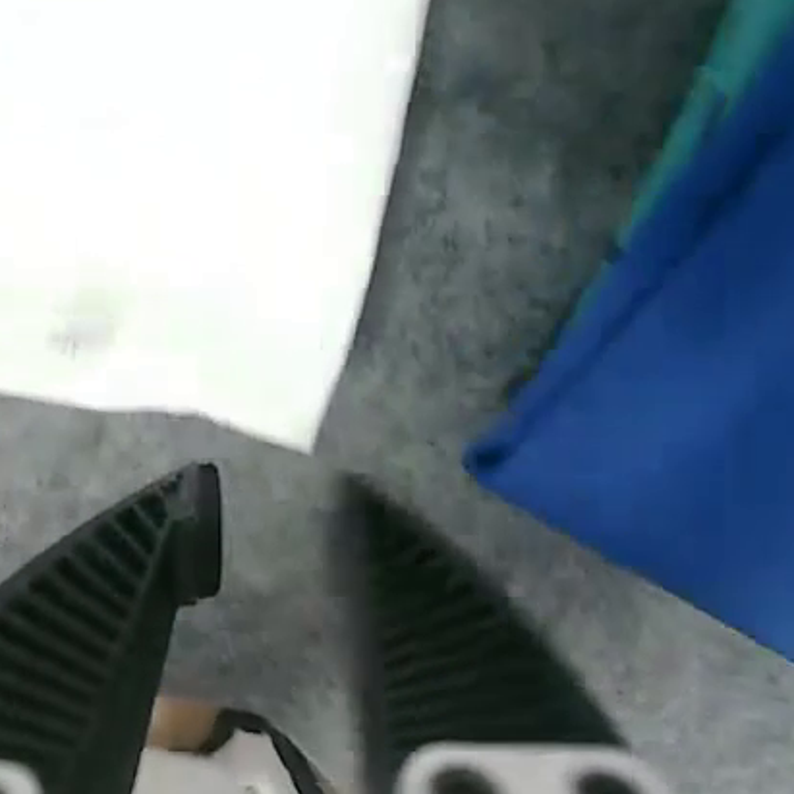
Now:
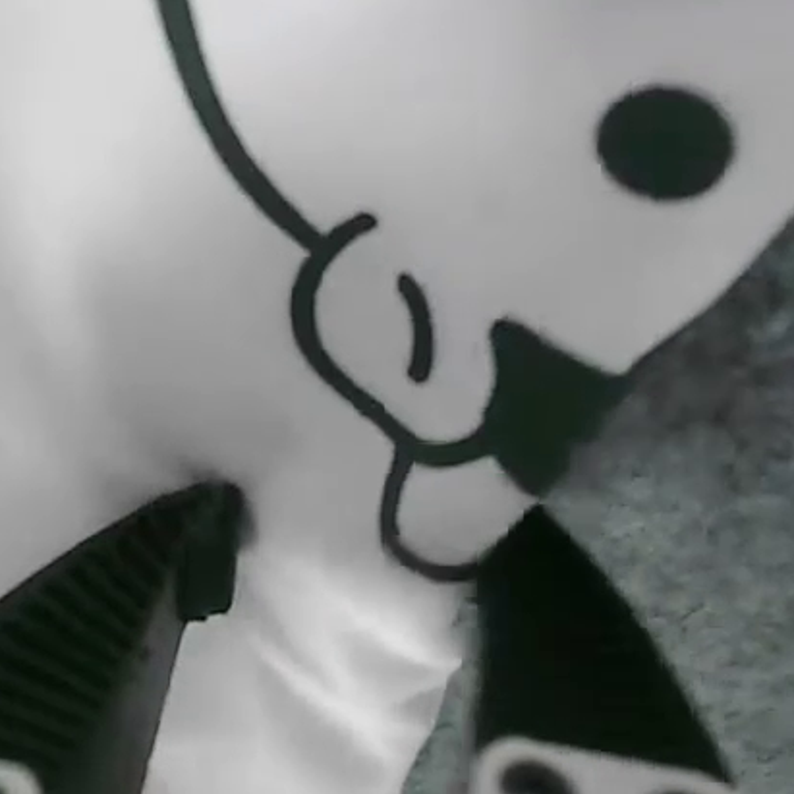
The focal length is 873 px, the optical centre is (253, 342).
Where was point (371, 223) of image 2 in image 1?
out of view
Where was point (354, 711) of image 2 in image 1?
out of view
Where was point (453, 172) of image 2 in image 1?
out of view
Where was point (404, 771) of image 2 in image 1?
out of view
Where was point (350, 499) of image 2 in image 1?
out of view
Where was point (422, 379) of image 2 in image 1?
out of view
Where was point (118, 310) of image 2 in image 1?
out of view
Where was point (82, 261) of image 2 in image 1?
out of view
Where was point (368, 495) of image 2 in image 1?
out of view
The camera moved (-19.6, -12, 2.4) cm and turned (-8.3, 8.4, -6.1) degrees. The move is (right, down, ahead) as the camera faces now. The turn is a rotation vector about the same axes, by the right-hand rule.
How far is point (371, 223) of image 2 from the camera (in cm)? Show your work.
In image 1: out of view, so can't triangulate
Depth ≈ 9.9 cm
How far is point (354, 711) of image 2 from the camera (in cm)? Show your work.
In image 1: out of view, so can't triangulate
Depth ≈ 14.3 cm
